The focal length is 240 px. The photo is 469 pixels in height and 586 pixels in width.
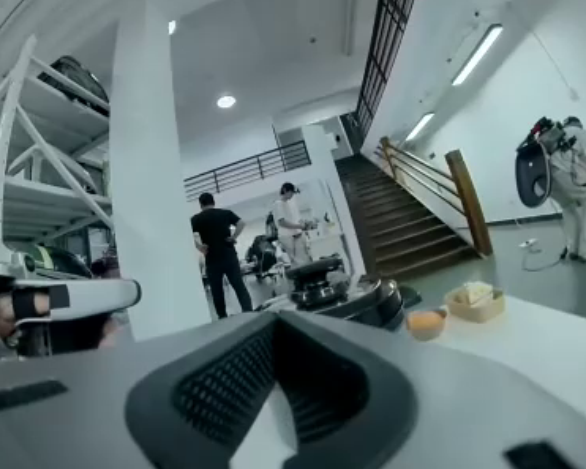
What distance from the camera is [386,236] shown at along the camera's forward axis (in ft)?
10.892

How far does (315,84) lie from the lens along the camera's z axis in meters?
6.226

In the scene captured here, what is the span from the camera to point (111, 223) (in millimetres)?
810

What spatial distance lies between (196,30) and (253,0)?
4.526 ft

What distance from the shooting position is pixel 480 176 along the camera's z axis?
11.479 feet

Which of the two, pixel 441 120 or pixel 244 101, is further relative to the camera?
pixel 244 101

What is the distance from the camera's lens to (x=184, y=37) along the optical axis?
3.677 meters

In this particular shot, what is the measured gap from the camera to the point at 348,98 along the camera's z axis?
6.955 m

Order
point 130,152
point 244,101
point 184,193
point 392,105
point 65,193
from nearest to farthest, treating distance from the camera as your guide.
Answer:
point 65,193, point 130,152, point 184,193, point 392,105, point 244,101

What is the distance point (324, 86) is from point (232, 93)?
2800mm

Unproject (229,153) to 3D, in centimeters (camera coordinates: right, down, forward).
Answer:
(-195.8, -246.9, 687.8)

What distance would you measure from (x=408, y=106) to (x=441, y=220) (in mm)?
2129

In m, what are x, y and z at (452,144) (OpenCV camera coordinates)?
(3.137, -1.632, 3.952)

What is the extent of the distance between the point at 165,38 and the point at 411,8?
2.641 meters

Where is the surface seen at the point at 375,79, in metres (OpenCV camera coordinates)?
(1.628, -2.888, 3.828)

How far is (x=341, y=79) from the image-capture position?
6.277m

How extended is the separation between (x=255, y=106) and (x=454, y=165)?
595.0 centimetres

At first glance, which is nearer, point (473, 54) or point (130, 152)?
point (130, 152)

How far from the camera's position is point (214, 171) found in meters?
6.795

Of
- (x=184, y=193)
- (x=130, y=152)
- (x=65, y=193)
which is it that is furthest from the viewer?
(x=184, y=193)

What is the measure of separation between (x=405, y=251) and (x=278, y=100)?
5.763 m

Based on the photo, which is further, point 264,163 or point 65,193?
point 264,163

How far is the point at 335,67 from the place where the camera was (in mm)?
5960
